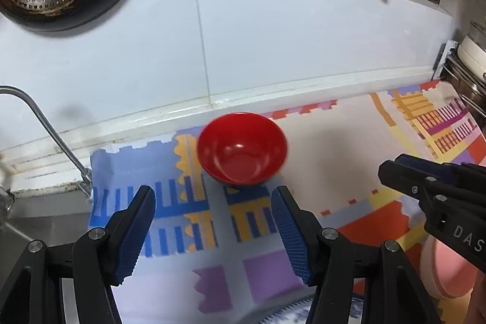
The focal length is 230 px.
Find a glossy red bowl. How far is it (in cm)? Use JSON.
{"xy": [241, 148], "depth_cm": 33.5}
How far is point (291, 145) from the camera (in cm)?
35.3
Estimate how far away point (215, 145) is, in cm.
32.1
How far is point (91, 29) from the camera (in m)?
0.24
